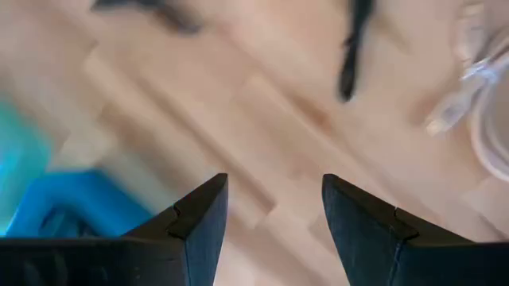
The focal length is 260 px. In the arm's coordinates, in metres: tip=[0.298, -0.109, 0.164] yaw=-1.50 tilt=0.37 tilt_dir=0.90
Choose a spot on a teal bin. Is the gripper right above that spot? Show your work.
Teal bin: pixel (25, 146)
Where the gripper would land: (311, 148)
Offset right in the picture: about -0.334 m
Offset up in the picture: about -0.002 m
Picture right, in the arm's axes = (cos(yaw), sin(yaw)) = (cos(-1.50), sin(-1.50)) = (0.071, -0.997)
Picture up, in the arm's axes = (-sin(yaw), cos(yaw)) = (0.997, 0.071)
Move = offset right * picture right + offset up * picture up = -0.334 * (0.071, -0.997) + (-0.002) * (0.997, 0.071) = (-0.026, 0.333) m
New position = tip + move = (0.298, -0.109) + (-0.026, 0.333) = (0.272, 0.224) m
Length of the move = sqrt((-0.026)^2 + 0.333^2) = 0.334 m
Lined up (within 0.02 m)? 0.334 >= 0.02, so no
